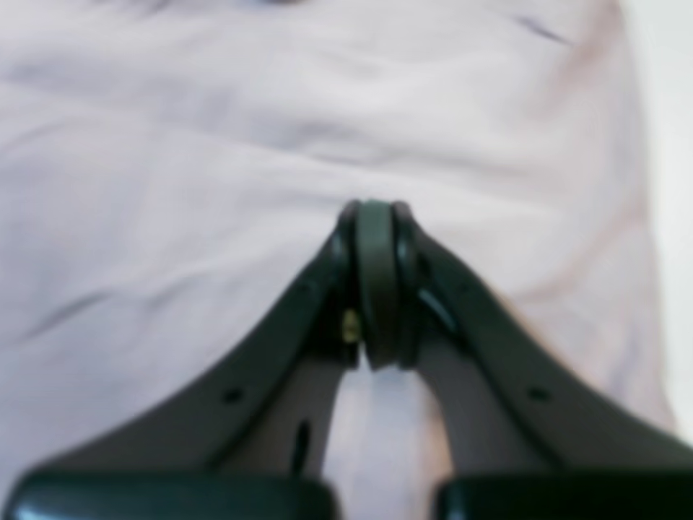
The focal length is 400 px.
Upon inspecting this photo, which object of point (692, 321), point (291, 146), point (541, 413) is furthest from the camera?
point (291, 146)

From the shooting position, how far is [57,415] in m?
0.172

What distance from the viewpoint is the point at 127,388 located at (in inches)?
6.52

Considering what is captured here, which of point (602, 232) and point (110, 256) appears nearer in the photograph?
point (602, 232)

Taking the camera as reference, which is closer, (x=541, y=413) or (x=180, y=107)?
(x=541, y=413)

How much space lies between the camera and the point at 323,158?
0.156m

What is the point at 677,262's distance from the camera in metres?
0.118

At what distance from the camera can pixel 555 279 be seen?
12.7cm

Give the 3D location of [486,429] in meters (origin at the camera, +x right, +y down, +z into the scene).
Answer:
(0.023, 0.028, 0.063)

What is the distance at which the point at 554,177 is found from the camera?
13.2 centimetres

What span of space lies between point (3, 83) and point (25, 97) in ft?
0.051

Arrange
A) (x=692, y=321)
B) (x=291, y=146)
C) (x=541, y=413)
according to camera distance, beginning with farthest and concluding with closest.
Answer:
(x=291, y=146)
(x=692, y=321)
(x=541, y=413)

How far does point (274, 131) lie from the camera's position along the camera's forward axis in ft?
0.530

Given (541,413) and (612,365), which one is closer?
(541,413)

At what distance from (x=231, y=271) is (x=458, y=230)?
0.088 meters

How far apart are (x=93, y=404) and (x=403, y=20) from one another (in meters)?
0.196

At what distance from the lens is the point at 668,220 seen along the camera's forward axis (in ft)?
0.393

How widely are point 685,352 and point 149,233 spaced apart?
200mm

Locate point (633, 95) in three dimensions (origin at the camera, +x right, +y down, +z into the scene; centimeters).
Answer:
(10.0, -5.8, 12.7)

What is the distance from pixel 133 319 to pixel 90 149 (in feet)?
0.255

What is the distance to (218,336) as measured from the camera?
15.8 cm

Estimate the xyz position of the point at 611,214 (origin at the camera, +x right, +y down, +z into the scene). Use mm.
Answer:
(90, -16, 125)

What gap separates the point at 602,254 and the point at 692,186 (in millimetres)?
37
